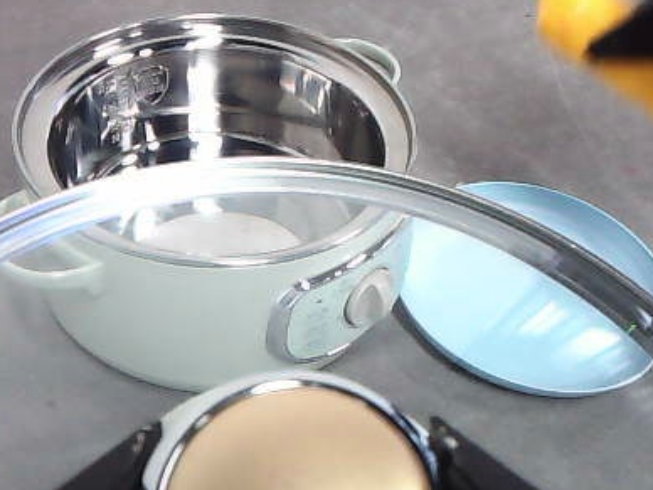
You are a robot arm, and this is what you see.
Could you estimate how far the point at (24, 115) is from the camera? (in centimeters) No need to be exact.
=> Approx. 45 centimeters.
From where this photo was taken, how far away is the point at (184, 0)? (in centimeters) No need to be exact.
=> Approx. 81 centimeters.
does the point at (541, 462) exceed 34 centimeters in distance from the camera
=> Yes.
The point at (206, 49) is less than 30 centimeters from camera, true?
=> No.
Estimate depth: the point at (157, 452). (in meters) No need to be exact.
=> Approx. 0.11 meters.
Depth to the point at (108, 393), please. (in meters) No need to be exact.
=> Approx. 0.48 meters.
